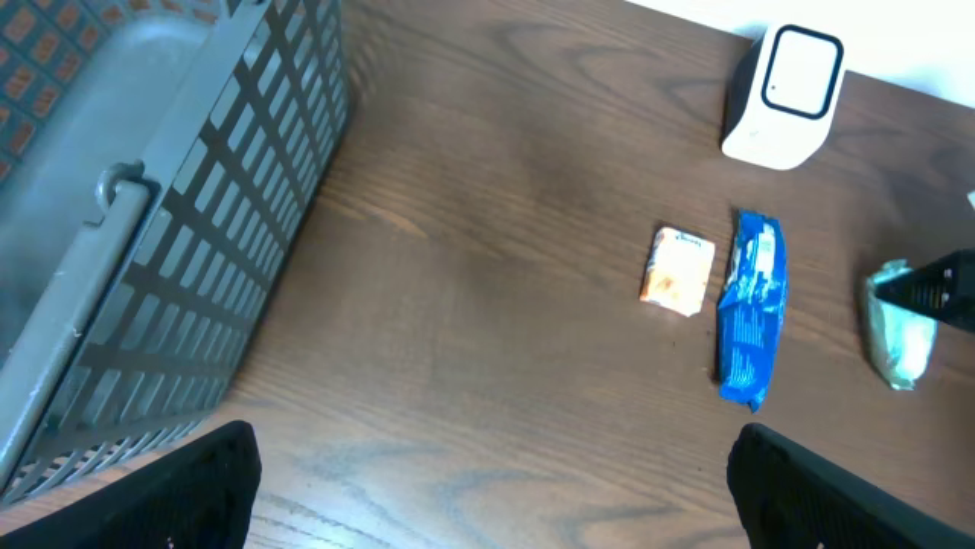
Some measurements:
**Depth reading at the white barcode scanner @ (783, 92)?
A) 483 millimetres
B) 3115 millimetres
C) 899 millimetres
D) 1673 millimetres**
A

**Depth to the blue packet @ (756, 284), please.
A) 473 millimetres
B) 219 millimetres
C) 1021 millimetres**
A

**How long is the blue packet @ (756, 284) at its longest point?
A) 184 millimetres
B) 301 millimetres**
A

